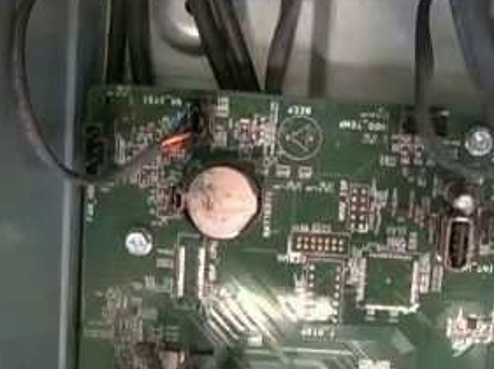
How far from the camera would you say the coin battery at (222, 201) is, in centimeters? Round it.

19 cm

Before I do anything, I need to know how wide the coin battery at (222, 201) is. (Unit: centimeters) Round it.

2 cm

